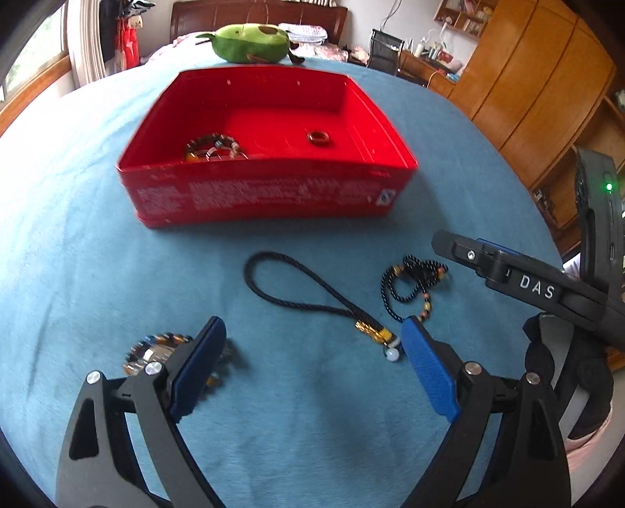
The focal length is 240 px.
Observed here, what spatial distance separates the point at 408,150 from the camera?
0.657 ft

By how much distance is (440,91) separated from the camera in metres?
1.608

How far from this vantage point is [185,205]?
0.166m

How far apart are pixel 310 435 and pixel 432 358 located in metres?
0.113

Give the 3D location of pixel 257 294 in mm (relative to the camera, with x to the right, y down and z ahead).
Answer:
(-42, 28, 174)

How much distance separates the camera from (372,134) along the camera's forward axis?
259 millimetres

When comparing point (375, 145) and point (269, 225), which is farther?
point (375, 145)

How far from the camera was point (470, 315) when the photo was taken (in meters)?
0.210

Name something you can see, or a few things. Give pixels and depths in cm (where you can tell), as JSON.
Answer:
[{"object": "red tray", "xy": [265, 195], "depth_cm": 17.9}, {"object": "black bead necklace", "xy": [413, 281]}, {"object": "green avocado plush", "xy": [250, 38]}, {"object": "brown ring", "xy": [318, 138]}, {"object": "beaded bracelet", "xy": [213, 145]}, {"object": "multicoloured bracelet", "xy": [156, 351]}]

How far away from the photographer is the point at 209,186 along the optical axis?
157 millimetres

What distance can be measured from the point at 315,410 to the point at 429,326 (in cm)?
12.4

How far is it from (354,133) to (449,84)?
216.0 centimetres

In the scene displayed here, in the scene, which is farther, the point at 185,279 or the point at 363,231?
the point at 363,231

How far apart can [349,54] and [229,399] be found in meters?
2.995

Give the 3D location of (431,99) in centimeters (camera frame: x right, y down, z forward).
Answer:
(36.2, -48.6, 55.6)

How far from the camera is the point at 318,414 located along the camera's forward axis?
14.2 cm

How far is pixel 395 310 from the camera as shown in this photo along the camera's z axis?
196 millimetres
